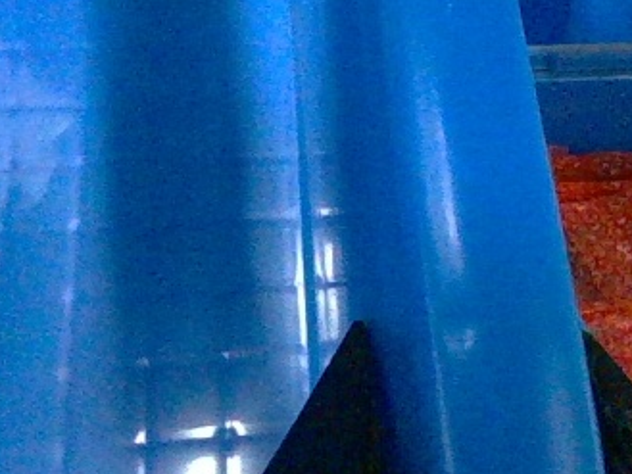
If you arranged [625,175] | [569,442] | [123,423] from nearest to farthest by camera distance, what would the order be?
[569,442] < [123,423] < [625,175]

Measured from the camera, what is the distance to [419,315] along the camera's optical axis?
0.08 m

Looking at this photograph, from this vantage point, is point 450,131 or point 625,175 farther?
point 625,175

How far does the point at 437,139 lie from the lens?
79mm

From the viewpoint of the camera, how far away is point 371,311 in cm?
9.5

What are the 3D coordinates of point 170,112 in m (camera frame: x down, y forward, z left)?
(-0.039, 0.241, 0.045)

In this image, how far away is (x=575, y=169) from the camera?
0.47m

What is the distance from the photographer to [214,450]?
20.9 centimetres

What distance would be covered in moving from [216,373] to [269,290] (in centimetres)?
2.7

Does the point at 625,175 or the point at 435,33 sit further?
the point at 625,175

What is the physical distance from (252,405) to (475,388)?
0.15 meters

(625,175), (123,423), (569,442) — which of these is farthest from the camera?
(625,175)

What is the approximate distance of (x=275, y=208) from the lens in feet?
0.76

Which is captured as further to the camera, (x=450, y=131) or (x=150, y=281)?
(x=150, y=281)

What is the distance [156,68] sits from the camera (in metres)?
0.24

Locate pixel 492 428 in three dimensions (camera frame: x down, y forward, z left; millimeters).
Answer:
(17, 70, -16)

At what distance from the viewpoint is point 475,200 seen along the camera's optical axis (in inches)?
3.03

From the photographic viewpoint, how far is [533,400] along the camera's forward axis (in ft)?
0.23

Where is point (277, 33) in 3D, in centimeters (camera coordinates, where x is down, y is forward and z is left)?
(-6.6, 24.8, 1.2)

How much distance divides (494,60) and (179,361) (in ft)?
0.51

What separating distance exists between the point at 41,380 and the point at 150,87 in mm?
92

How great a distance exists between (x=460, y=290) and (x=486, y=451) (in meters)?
0.01

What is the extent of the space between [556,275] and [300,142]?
0.17 metres
